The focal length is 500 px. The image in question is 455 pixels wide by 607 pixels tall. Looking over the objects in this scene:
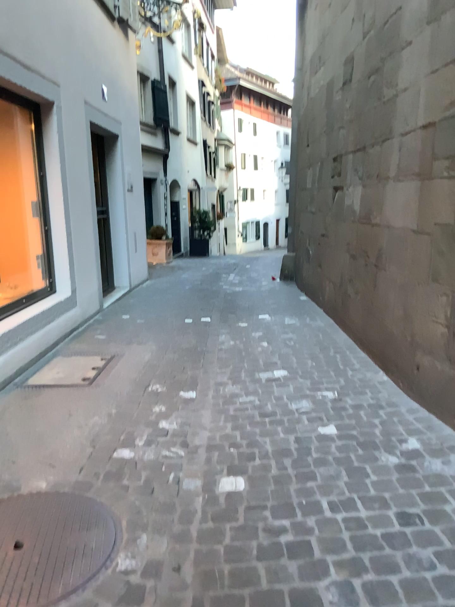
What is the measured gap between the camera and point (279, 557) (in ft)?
5.70

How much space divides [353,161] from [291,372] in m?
2.02

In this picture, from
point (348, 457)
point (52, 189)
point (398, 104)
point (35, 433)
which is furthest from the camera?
point (52, 189)

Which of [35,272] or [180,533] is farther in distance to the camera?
[35,272]

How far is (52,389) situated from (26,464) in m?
1.00

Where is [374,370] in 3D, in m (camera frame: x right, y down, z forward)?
(1.05, 0.52, 3.56)

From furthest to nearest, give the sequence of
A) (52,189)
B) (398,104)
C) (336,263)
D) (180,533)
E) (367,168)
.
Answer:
1. (336,263)
2. (52,189)
3. (367,168)
4. (398,104)
5. (180,533)

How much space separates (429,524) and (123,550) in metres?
1.13

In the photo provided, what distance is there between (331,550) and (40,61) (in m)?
4.03

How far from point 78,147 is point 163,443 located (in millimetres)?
3313

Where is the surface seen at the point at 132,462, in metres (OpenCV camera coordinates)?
(-0.45, 0.79, 2.41)

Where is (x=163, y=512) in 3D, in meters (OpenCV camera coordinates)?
(-0.25, 0.87, 2.02)

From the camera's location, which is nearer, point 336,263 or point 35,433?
point 35,433

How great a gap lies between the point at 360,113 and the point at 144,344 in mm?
2700

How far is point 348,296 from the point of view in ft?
14.6

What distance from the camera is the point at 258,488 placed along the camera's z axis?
7.05 feet

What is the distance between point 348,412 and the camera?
2852 mm

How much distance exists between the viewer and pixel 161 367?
3795mm

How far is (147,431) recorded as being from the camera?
8.96ft

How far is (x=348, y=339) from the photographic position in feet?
14.4

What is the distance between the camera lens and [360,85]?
4.27m

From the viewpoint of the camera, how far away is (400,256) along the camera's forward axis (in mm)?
3189
